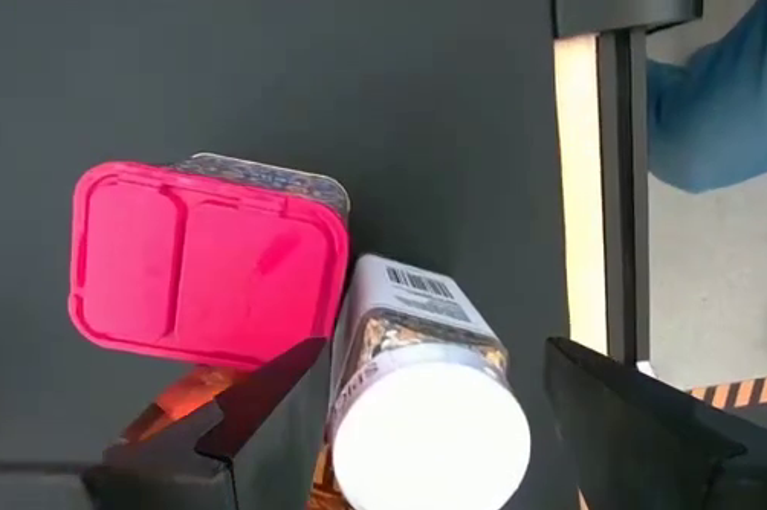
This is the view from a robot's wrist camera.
Before approaching the white-capped jar at 430,428, the arm must first move 0.002 meters left and 0.004 meters down.
The z-distance from the camera to the white-capped jar at 430,428 is 0.096 meters.
